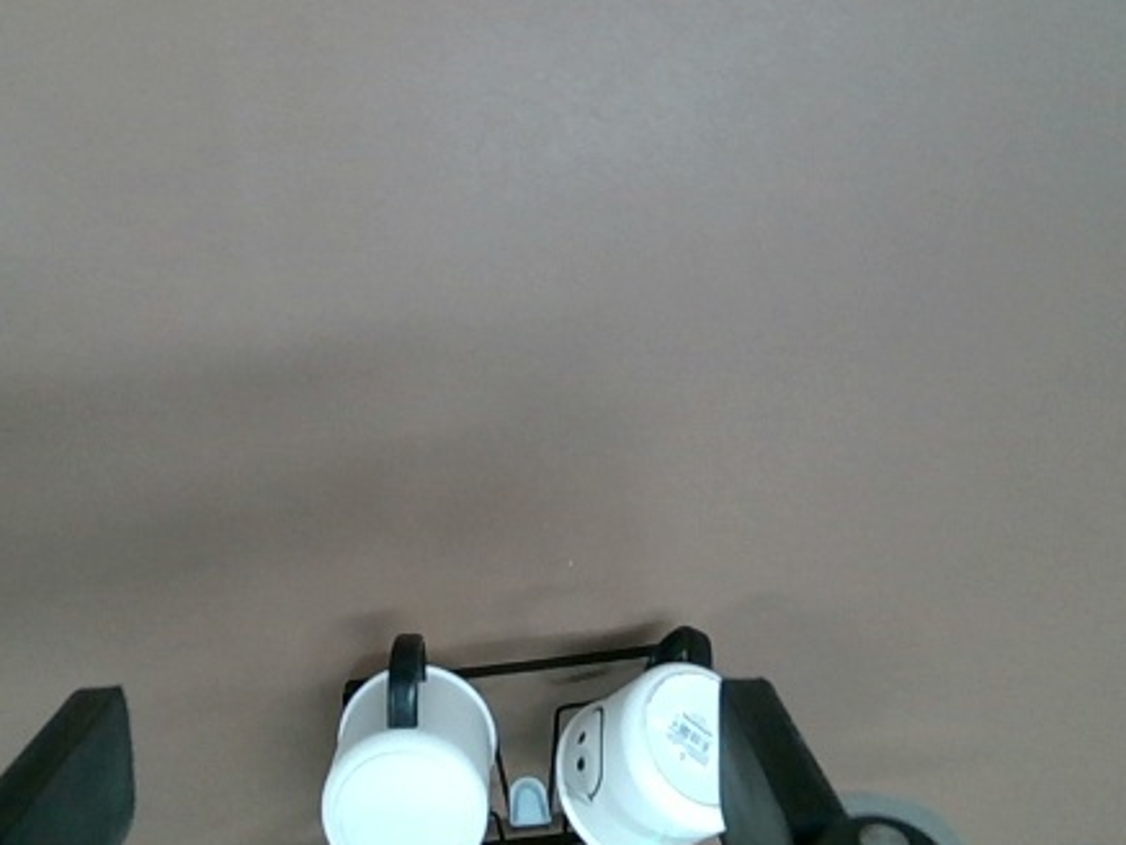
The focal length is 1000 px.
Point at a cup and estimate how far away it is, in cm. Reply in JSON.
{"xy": [403, 797], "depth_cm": 49.9}
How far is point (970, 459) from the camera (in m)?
0.65
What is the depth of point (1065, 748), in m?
0.68
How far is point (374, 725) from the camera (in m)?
0.53
